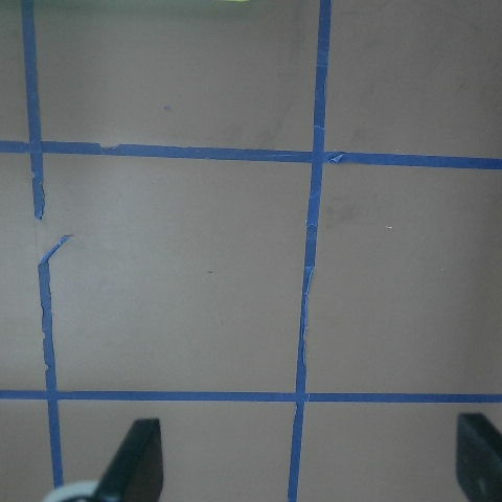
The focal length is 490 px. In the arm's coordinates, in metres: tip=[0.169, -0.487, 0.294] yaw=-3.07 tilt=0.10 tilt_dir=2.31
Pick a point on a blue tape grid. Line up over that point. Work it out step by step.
Blue tape grid: pixel (36, 146)
Going straight down, the gripper lands at: (265, 257)
Gap right in the image ≈ -0.193 m
Gap up in the image ≈ 0.105 m
Image right, in the arm's axes = (cos(yaw), sin(yaw)) = (cos(-3.07), sin(-3.07)) = (-0.997, -0.072)
Image up, in the arm's axes = (-sin(yaw), cos(yaw)) = (0.072, -0.997)
Move = gap right * image right + gap up * image up = -0.193 * (-0.997, -0.072) + 0.105 * (0.072, -0.997) = (0.200, -0.091) m
Goal = tip + move = (0.169, -0.487) + (0.200, -0.091) = (0.369, -0.578) m
Length of the move = sqrt(0.200^2 + (-0.091)^2) = 0.220 m
Already lined up (within 0.02 m)? 0.220 >= 0.02, so no
